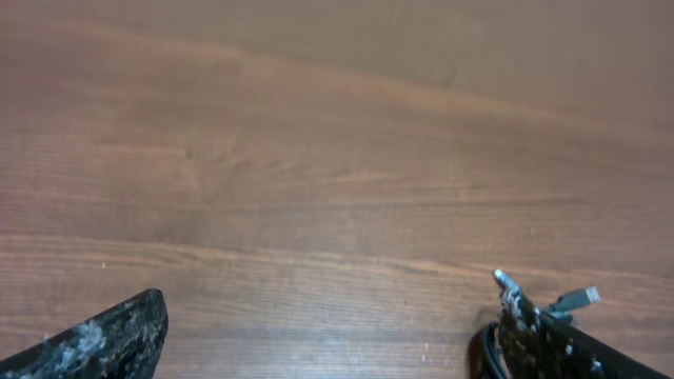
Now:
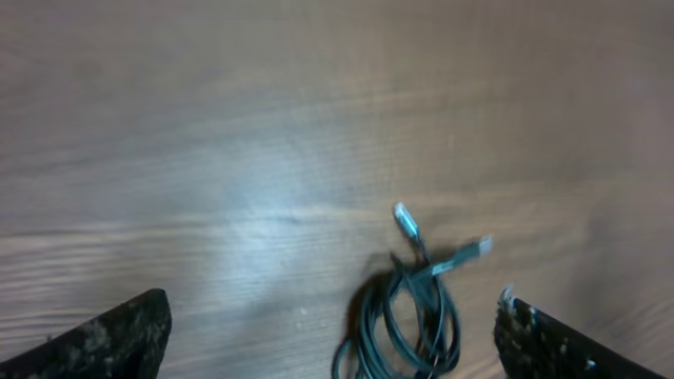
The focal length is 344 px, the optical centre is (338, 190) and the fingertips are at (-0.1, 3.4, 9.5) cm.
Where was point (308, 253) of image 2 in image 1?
[424, 296]
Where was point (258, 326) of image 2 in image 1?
[388, 353]
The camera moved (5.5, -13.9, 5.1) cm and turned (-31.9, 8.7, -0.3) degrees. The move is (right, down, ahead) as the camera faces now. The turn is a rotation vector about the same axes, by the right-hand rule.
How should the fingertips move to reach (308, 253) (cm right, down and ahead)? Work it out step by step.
In image 1: (424, 296)
Lens distortion: small
Without the rotation = (424, 296) rotated by (31.9, -8.7, 0.3) degrees = (368, 99)
Shift in y = 99 - 253 = -154 px
Pixels from centre = 99 - 190 = -91 px
Depth = (focal length * move down - pixels from centre * move ahead) / shift = (344 * (-13.9) - (-91) * 5.1) / (-154) = (-4781.6 - (-464.1)) / (-154) = -4317.5 / (-154) = 28.0 cm
Right of the camera = (x - centre x) * depth / focal length = (308 - 338) * 28.0 / 344 = -2.4 cm
Down from the camera = (y - centre y) * depth / focal length = (253 - 190) * 28.0 / 344 = 5.1 cm
Offset = (right, down, depth) - fingertips = (-2.4, 5.1, 28.0) - (-0.1, 3.4, 9.5) = (-2.3, 1.7, 18.5) cm
Would the fingertips close on that exact spot? no
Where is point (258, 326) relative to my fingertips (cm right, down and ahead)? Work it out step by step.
In image 1: (388, 353)
Lens distortion: small
Without the rotation = (388, 353) rotated by (31.9, -8.7, 0.3) degrees = (332, 150)
Shift in y = 150 - 326 = -176 px
Pixels from centre = 150 - 190 = -40 px
Depth = (focal length * move down - pixels from centre * move ahead) / shift = (344 * (-13.9) - (-40) * 5.1) / (-176) = (-4781.6 - (-204)) / (-176) = -4577.6 / (-176) = 26.0 cm
Right of the camera = (x - centre x) * depth / focal length = (258 - 338) * 26.0 / 344 = -6.0 cm
Down from the camera = (y - centre y) * depth / focal length = (326 - 190) * 26.0 / 344 = 10.3 cm
Offset = (right, down, depth) - fingertips = (-6.0, 10.3, 26.0) - (-0.1, 3.4, 9.5) = (-5.9, 6.9, 16.5) cm
Would the fingertips close on that exact spot? no
